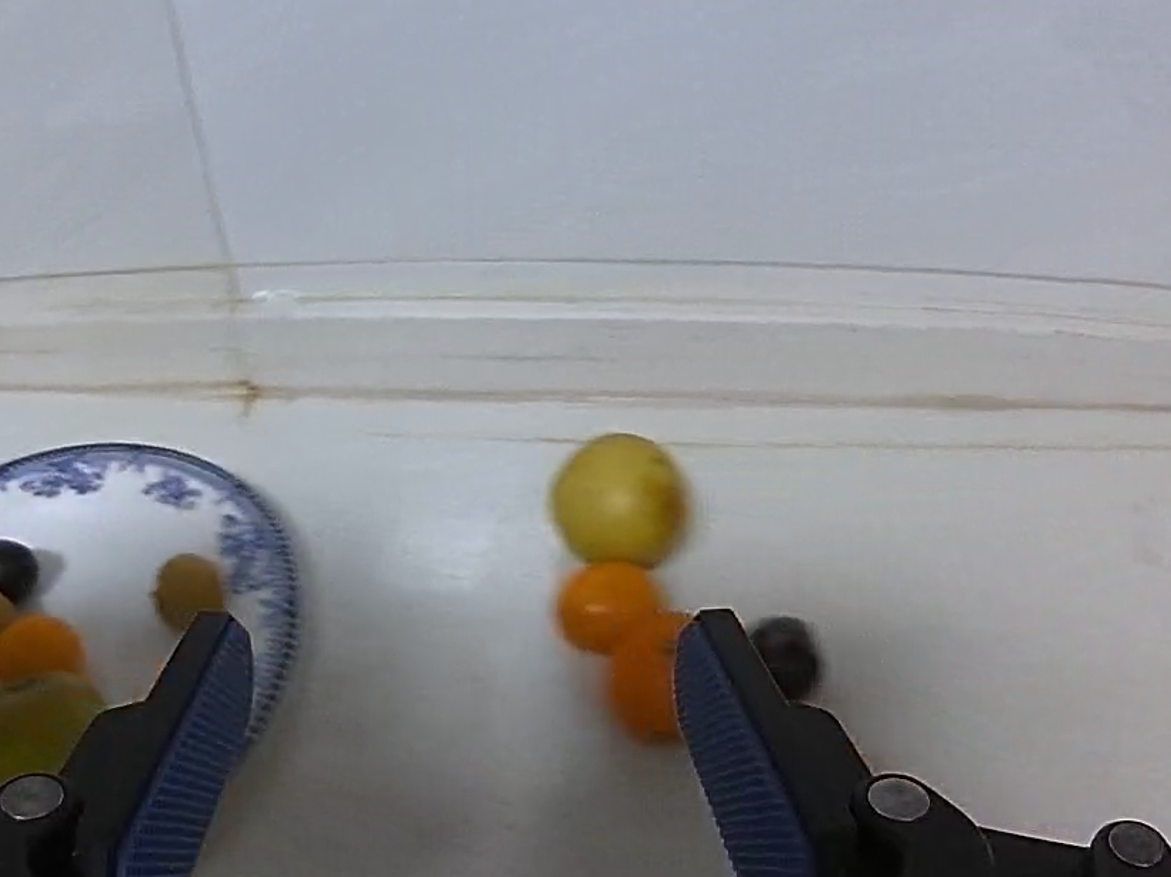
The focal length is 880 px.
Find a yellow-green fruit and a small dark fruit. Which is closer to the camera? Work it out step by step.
Yellow-green fruit: pixel (619, 500), depth ≈ 28.6 cm
Small dark fruit: pixel (785, 640), depth ≈ 24.8 cm
Comparison: 24.8 < 28.6
Closer to the camera: small dark fruit
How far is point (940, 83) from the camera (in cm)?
29.1
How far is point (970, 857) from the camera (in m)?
0.063
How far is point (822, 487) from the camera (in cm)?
33.4
